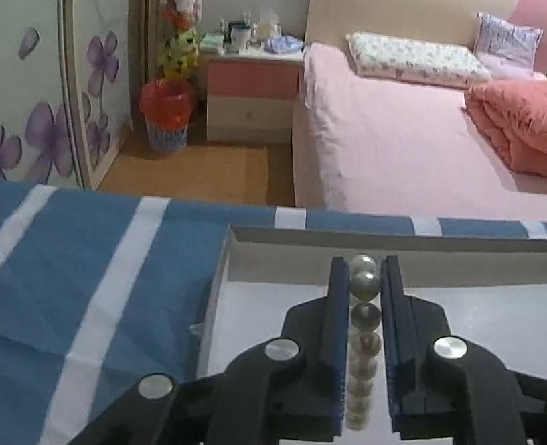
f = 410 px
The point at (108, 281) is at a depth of 11.9 in.
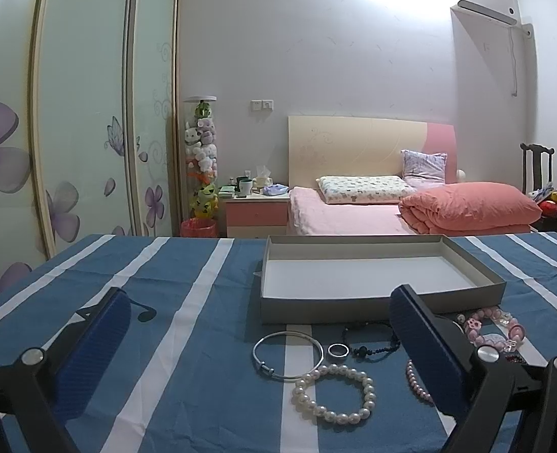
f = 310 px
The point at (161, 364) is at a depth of 10.5 in.
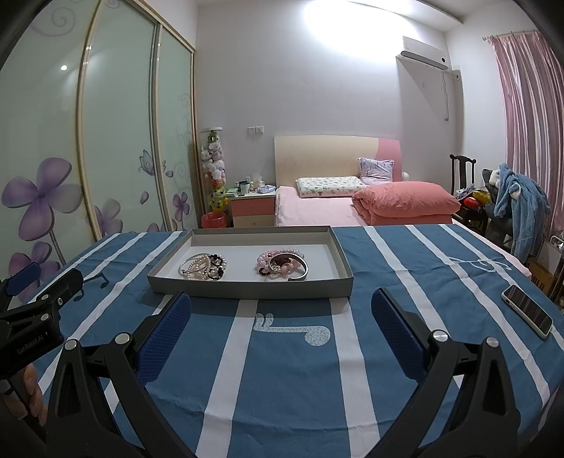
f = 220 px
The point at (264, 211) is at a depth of 84.9 in.
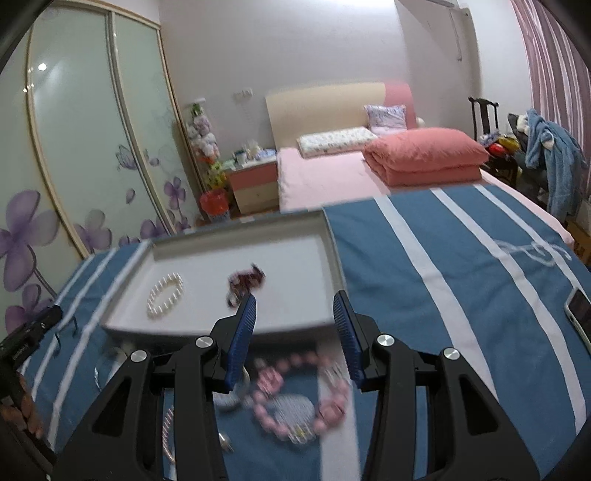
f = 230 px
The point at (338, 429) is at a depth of 5.1 in.
